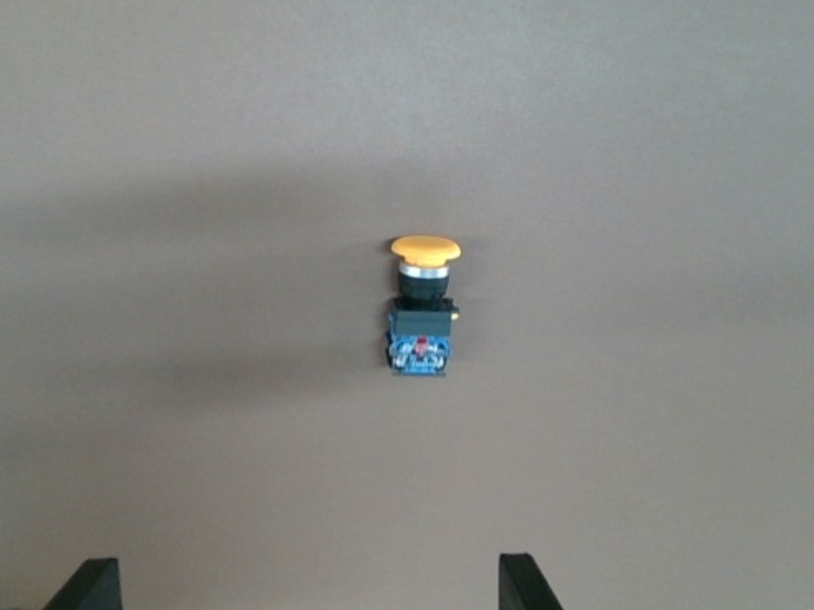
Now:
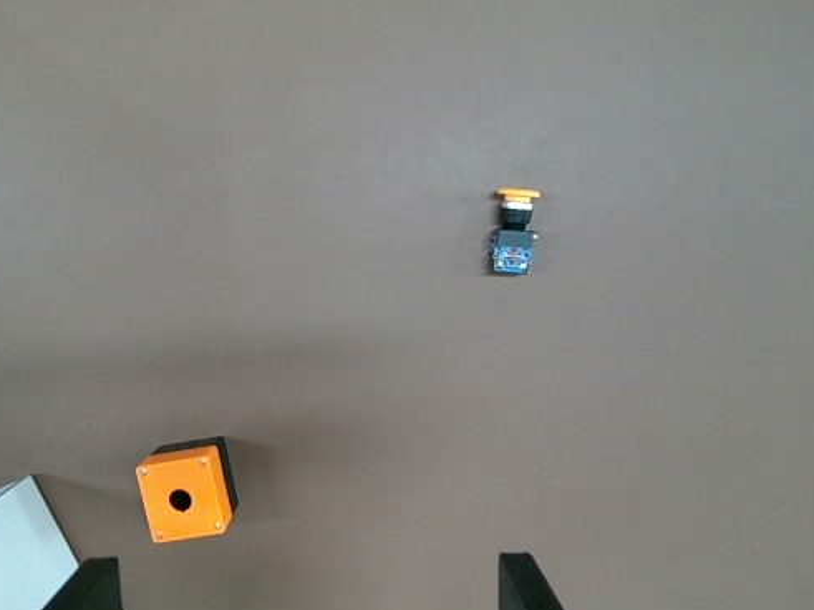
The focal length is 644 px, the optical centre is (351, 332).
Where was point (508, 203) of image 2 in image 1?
[410, 267]
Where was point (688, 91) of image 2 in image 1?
[696, 66]
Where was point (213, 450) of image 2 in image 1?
out of view
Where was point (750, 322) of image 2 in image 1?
[766, 408]
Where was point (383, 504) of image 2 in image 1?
out of view
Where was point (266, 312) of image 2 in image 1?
[46, 440]
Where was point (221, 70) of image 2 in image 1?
out of view
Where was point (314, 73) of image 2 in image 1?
[65, 52]
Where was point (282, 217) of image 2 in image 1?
[48, 298]
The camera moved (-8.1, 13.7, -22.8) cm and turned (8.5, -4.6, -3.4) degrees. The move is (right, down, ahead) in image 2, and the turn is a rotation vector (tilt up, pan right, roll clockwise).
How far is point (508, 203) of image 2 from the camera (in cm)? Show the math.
Same point in image 1: (410, 267)
Lens distortion: small
Corrected for the turn = (410, 267) rotated by (-8.5, 4.6, 3.4) degrees = (463, 368)
Parallax in y = 368 - 203 = 165 px
Pixels from centre = 368 - 332 = 36 px
Depth = (focal length · move down - pixels from centre · move ahead) / parallax = (644 · 13.7 - 36 · (-22.8)) / 165 = (8822.8 - (-820.8)) / 165 = 9643.6 / 165 = 58.4 cm
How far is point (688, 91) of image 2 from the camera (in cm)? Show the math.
Same point in image 1: (696, 66)
Lens distortion: small
Corrected for the turn = (696, 66) rotated by (-8.5, 4.6, 3.4) degrees = (760, 184)
Parallax in y = 184 - 91 = 93 px
Pixels from centre = 184 - 332 = -148 px
Depth = (focal length · move down - pixels from centre · move ahead) / parallax = (644 · 13.7 - (-148) · (-22.8)) / 93 = (8822.8 - 3374.4) / 93 = 5448.4 / 93 = 58.6 cm
